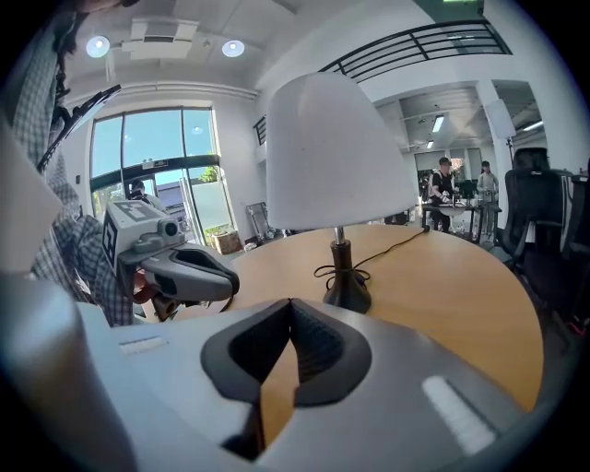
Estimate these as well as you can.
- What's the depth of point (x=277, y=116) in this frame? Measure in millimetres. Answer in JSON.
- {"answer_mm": 124}
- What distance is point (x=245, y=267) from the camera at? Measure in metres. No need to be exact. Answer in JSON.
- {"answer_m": 0.53}
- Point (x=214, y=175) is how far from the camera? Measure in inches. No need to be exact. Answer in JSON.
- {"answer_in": 132}
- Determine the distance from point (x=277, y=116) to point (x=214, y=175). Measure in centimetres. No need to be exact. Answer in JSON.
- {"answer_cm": 411}
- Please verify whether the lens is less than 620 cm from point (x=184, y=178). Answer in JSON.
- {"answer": true}
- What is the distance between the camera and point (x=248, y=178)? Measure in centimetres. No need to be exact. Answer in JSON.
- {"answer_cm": 368}
